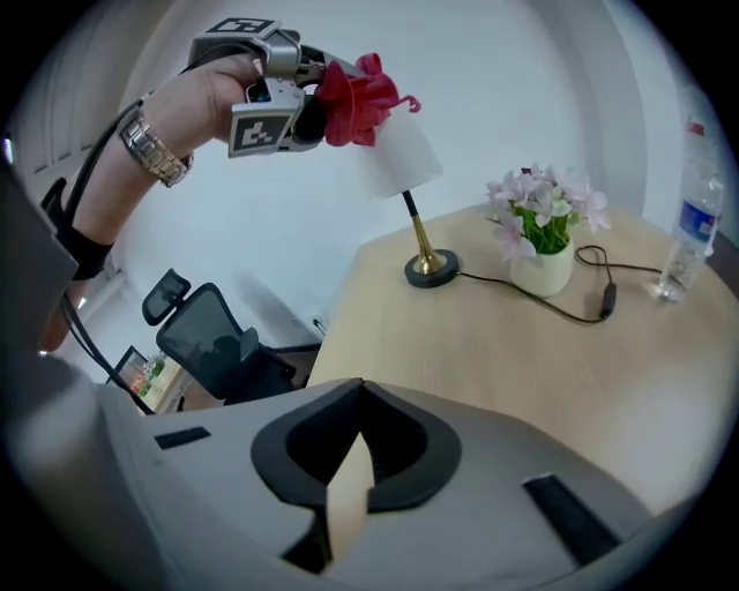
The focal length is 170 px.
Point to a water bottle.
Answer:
[691,237]

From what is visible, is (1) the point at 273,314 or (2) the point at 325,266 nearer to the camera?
(2) the point at 325,266

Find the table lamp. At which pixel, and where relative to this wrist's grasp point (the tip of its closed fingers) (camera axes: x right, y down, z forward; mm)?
(404, 161), offset (65, -253, 116)

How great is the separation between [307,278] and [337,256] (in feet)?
0.816

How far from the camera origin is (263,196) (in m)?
0.718

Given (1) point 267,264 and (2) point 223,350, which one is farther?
(1) point 267,264

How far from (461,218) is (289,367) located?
103.9 centimetres

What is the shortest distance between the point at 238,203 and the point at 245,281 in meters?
0.534

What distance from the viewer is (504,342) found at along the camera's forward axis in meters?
0.213

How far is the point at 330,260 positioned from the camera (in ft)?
2.910

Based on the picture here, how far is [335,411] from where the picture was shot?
7.6 centimetres

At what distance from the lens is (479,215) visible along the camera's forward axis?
0.531 m

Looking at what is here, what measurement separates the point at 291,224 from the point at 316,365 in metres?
0.720

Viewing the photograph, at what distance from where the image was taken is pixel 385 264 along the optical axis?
0.550m

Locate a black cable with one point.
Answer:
[609,300]

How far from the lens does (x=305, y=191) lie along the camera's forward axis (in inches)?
27.10

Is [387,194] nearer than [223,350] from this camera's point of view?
Yes

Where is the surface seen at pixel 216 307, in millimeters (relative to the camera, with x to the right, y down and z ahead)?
(-796, 76, 758)

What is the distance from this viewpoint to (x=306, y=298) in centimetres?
107.8

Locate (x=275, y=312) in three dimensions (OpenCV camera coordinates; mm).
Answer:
(-679, 141, 1214)
